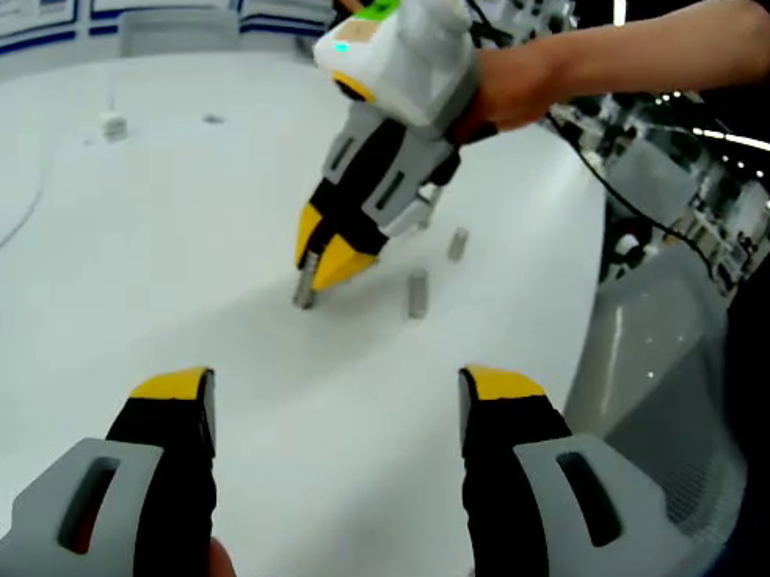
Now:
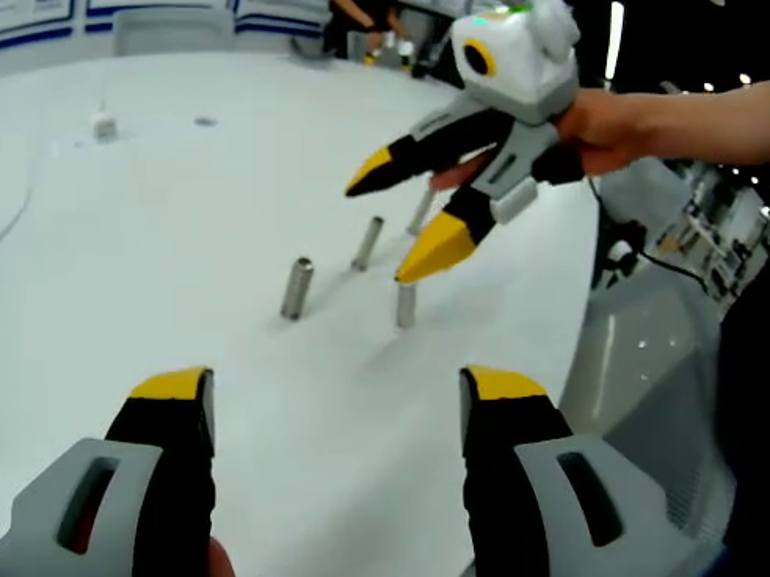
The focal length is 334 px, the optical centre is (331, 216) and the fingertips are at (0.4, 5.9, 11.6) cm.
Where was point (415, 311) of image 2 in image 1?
[424, 302]
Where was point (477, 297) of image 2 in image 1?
[486, 287]
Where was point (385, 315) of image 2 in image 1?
[392, 306]
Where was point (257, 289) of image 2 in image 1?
[264, 282]
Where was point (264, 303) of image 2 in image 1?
[269, 296]
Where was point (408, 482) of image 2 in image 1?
[413, 478]
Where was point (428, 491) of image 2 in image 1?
[434, 487]
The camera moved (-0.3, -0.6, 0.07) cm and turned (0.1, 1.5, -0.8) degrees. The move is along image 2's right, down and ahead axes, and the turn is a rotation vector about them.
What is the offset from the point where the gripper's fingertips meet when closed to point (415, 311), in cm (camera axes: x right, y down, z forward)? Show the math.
Same point in image 1: (424, 302)
Lens distortion: small
Without the rotation = (424, 302) rotated by (-0.1, -1.5, 0.8) degrees = (413, 303)
Disparity in y = 303 − 311 = -8 px, too small to triangulate
Depth by eye ≈ 28.7 cm
Right of the camera ≈ 7.6 cm
Down from the camera ≈ 8.7 cm
From the fingertips = (right, down, depth) − fingertips = (7.6, 8.7, 28.7) − (0.4, 5.9, 11.6) = (7.2, 2.8, 17.1) cm
If I closed now, would that point be between the fingertips? no
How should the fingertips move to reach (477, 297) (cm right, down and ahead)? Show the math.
Same point in image 1: (486, 287)
Lens distortion: too large to triangulate
Depth by eye ≈ 32.4 cm
Right of the camera ≈ 15.6 cm
Down from the camera ≈ 8.6 cm
From the fingertips = (right, down, depth) − fingertips = (15.6, 8.6, 32.4) − (0.4, 5.9, 11.6) = (15.2, 2.7, 20.8) cm
If I closed now, would that point be between the fingertips? no
